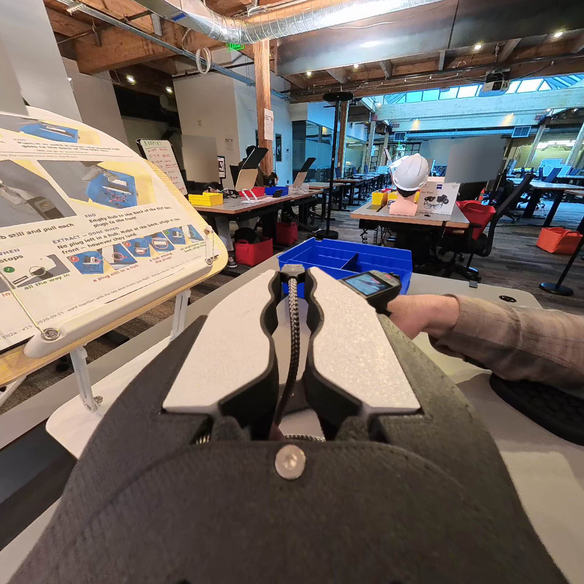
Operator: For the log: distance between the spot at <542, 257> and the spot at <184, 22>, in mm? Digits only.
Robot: 5476
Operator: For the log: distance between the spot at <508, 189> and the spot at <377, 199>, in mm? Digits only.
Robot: 4329
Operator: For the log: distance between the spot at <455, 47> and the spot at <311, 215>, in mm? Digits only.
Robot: 2906
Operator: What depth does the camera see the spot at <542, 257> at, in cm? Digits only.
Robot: 326.9
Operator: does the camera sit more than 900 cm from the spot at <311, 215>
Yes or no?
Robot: no
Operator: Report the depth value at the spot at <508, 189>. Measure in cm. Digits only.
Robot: 466.6
